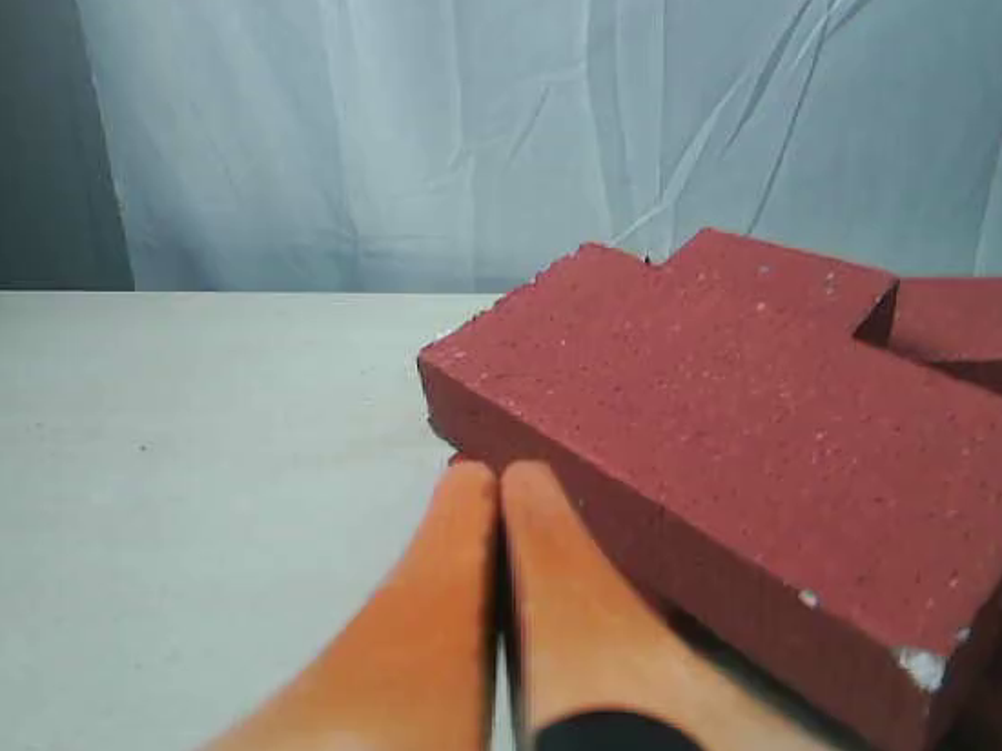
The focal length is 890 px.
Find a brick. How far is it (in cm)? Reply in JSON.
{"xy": [846, 507], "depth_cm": 30.1}
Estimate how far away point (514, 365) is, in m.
0.388
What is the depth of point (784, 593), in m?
0.283
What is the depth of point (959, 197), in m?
0.721
